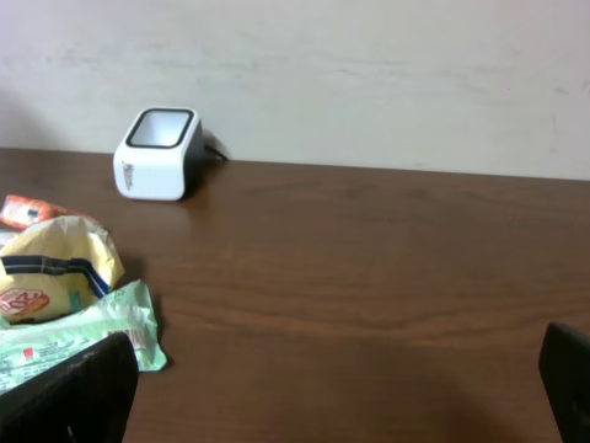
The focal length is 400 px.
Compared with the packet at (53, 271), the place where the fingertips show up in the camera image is lower.
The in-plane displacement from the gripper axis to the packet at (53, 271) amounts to 8.0 in to the left and 3.3 in down.
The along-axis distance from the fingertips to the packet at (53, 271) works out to 6.8 in.
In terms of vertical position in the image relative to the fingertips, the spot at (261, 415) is further down.
